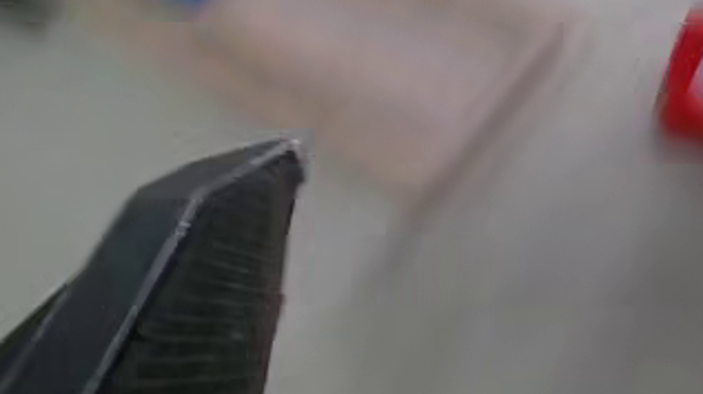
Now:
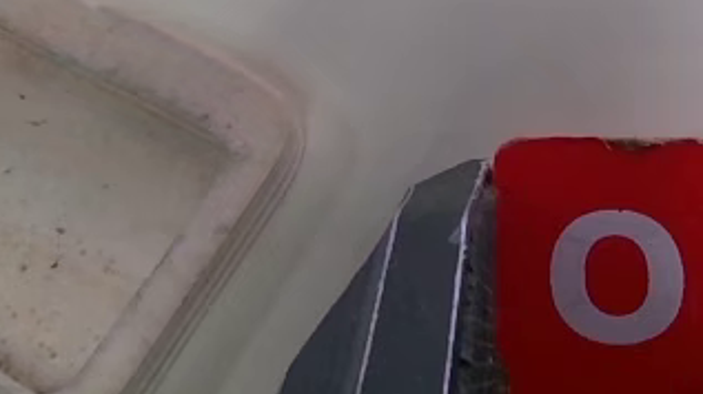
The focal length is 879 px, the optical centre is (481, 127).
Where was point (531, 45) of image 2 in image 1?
out of view
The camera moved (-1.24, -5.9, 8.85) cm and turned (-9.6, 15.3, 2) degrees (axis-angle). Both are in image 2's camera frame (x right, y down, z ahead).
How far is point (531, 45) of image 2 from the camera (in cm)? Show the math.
Same point in image 1: out of view, so can't triangulate
Depth by eye: about 11.1 cm
